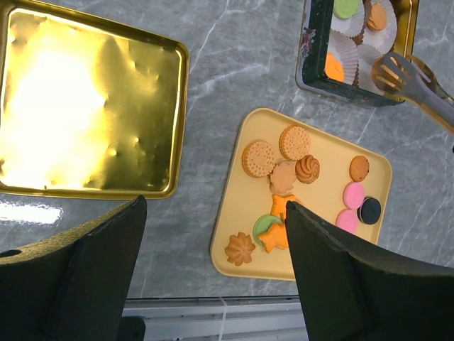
Operator: How far are the pincers' tips from the orange cookie at column 259, row 158? Reply in plain English.
Robot: I estimate 0.218 metres.
Operator: To center the gripper on the yellow tray at column 95, row 87, go left or right? Reply in plain English.
Robot: My answer: left.
Operator: How much approach distance remains between the fingertips and the yellow tray at column 95, row 87? Reply in plain English.
Robot: 0.164 metres in the pointing direction.
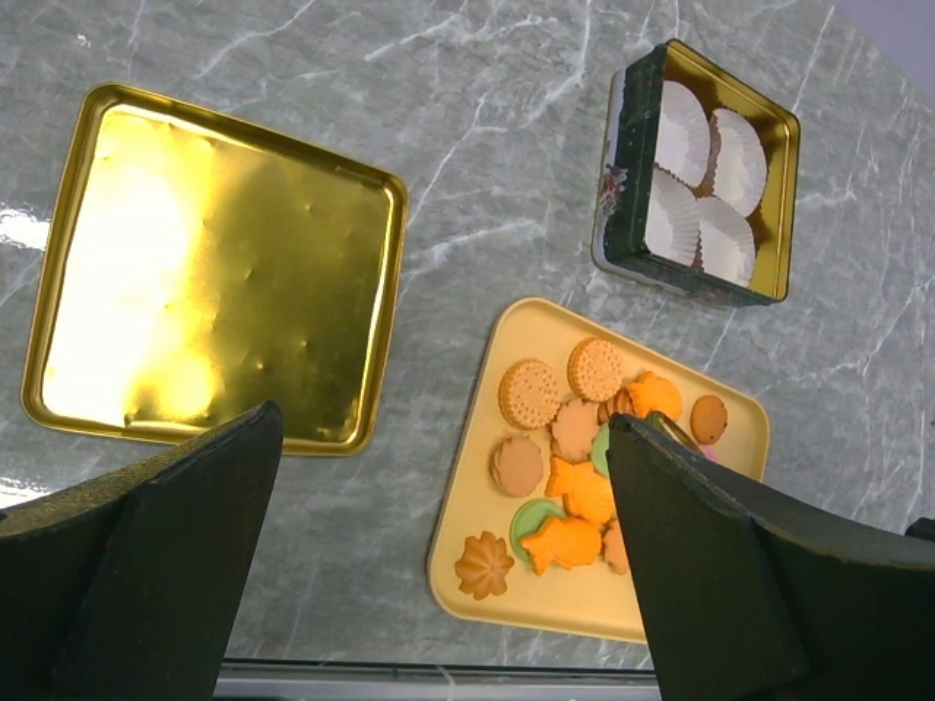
Operator: How far are the pincers' tips from the orange cookie at column 528, row 393? Reply in plain English.
Robot: I estimate 0.251 metres.
Operator: To center the gripper on the tray at column 222, row 263, go left or right? Reply in plain English.
Robot: My answer: left.
Operator: How much approach distance remains between the fingertips and the tray at column 222, row 263? Reply in plain English.
Robot: 0.156 metres in the pointing direction.
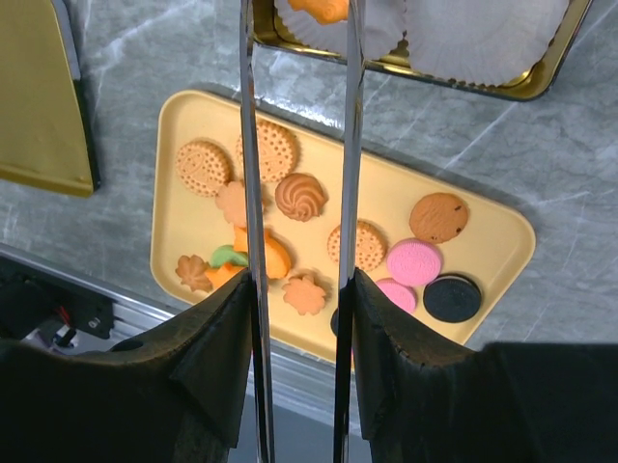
Operator: How far are the pincers' tips from the green cookie at column 224, row 255? Reply in plain English.
Robot: I estimate 0.225 metres.
Operator: To center the gripper on the orange cookie at column 438, row 217, go left or right? Reply in plain English.
Robot: My answer: right.
Operator: How much approach distance remains between the fingertips and the orange cookie at column 438, row 217? Reply in plain English.
Robot: 0.111 metres in the pointing direction.
